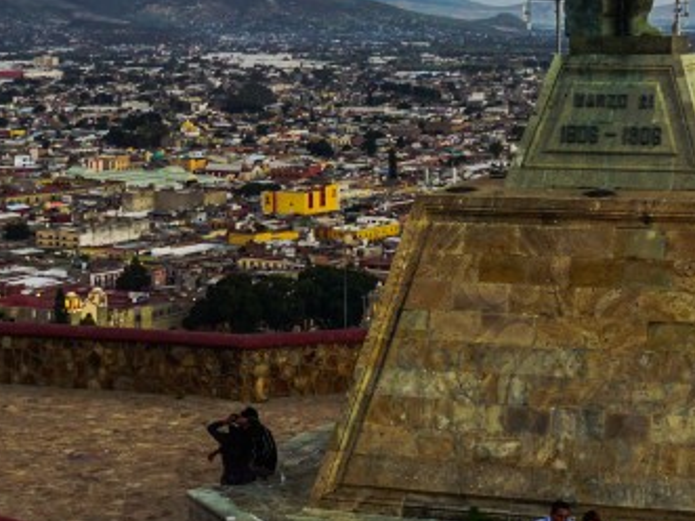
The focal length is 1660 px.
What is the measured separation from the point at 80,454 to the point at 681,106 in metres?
5.52

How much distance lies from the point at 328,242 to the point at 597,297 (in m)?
42.9

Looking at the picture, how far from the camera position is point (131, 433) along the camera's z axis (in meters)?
14.0

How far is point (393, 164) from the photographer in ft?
252

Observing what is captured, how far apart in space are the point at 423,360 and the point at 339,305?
82.4ft

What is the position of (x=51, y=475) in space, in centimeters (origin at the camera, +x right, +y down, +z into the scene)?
(-215, 157, 1272)

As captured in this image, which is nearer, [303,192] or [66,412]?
[66,412]

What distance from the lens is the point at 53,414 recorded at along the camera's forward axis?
14768mm

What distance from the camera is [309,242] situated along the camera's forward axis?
53.6m

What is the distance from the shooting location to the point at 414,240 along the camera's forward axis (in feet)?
35.5

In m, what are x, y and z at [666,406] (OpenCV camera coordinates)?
(1.90, 0.87, 9.87)

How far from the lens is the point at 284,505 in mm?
10631

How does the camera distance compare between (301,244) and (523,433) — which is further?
(301,244)

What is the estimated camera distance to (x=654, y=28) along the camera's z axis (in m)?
11.4

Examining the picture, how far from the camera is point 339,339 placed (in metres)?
15.6

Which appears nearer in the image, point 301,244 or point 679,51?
point 679,51

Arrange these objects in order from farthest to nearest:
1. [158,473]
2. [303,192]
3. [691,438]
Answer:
[303,192], [158,473], [691,438]

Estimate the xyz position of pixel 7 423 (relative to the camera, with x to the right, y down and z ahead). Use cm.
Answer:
(-282, 135, 1449)

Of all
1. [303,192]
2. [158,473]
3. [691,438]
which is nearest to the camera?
[691,438]

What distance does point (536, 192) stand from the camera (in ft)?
35.4

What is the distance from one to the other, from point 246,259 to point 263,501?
40.9 m

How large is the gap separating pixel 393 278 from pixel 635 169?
1.73 meters

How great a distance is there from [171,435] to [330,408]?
1.66m
